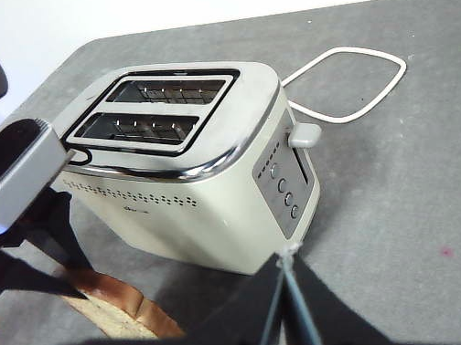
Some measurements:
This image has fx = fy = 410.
Operator: In this picture, how far from the camera is the button?
A. 387 millimeters
B. 235 millimeters
Robot: A.
Operator: Need the left-right offset of the button wrt the fingertips. Roughly is fine.
Robot: 7 millimeters to the left
